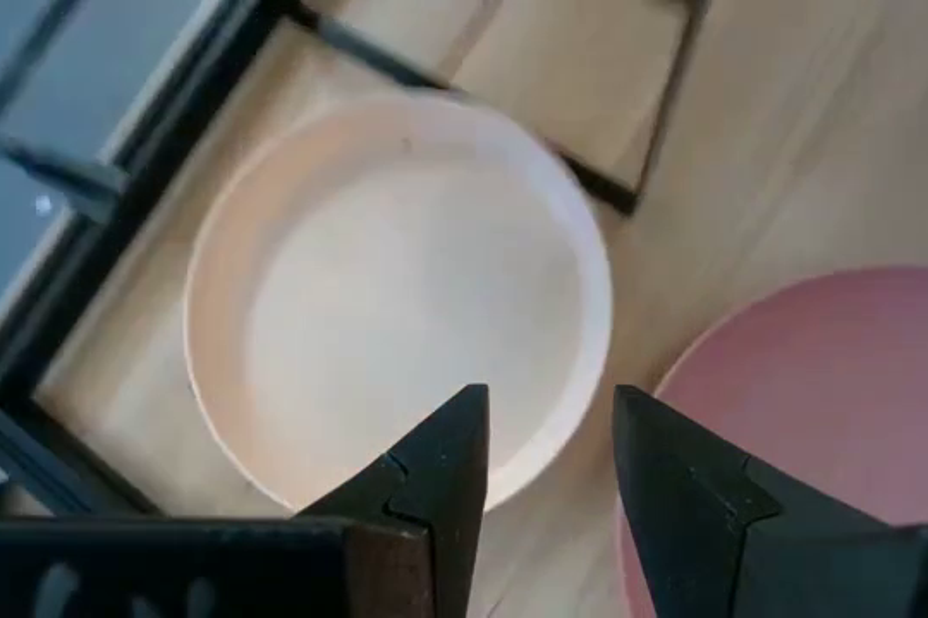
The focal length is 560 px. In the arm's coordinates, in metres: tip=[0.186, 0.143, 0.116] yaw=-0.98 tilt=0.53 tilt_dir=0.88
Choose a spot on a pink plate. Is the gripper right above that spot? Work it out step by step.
Pink plate: at (866, 395)
Spot straight below the gripper: (583, 407)
Gap right in the image ≈ 0.112 m
Gap up in the image ≈ 0.005 m
Image right, in the arm's axes = (cos(yaw), sin(yaw)) = (cos(-0.98), sin(-0.98)) = (0.557, -0.830)
Image up, in the arm's axes = (-sin(yaw), cos(yaw)) = (0.830, 0.557)
Move = gap right × image right + gap up × image up = 0.112 × (0.557, -0.830) + 0.005 × (0.830, 0.557) = (0.067, -0.090) m
Target = tip + move = (0.186, 0.143) + (0.067, -0.090) = (0.253, 0.053) m
Length of the move = √(0.067² + (-0.090)²) = 0.112 m
Lined up (within 0.02 m)? 0.112 ≥ 0.02, so no
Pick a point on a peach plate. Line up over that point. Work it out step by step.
Peach plate: at (394, 294)
Spot straight below the gripper: (583, 407)
Gap right in the image ≈ -0.085 m
Gap up in the image ≈ 0.051 m
Image right, in the arm's axes = (cos(yaw), sin(yaw)) = (cos(-0.98), sin(-0.98)) = (0.557, -0.830)
Image up, in the arm's axes = (-sin(yaw), cos(yaw)) = (0.830, 0.557)
Move = gap right × image right + gap up × image up = -0.085 × (0.557, -0.830) + 0.051 × (0.830, 0.557) = (-0.005, 0.099) m
Target = tip + move = (0.186, 0.143) + (-0.005, 0.099) = (0.181, 0.242) m
Length of the move = √((-0.005)² + 0.099²) = 0.099 m
Lined up already (within 0.02 m)? 0.099 ≥ 0.02, so no
